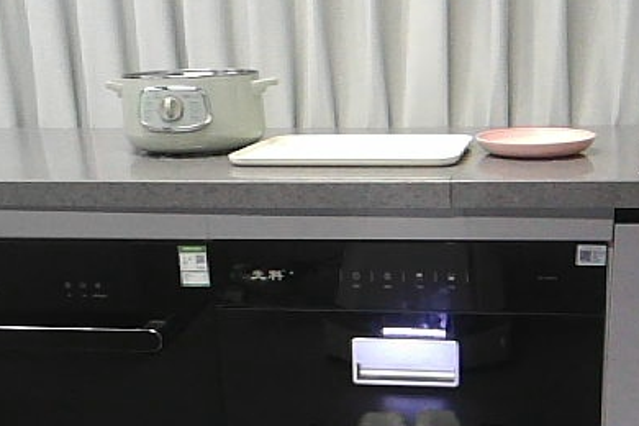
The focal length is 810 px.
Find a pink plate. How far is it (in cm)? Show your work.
Location: (518, 143)
Edges: (477, 142), (592, 142)
Size in pixels = 592 - 477 = 115 px
True size ~ 18.2 cm
Depth = focal length * true size / size in pixels = 810 * 18.2 / 115 = 128.2 cm
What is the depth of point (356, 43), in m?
1.738
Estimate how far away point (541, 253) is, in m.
1.164
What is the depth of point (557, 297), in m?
1.182
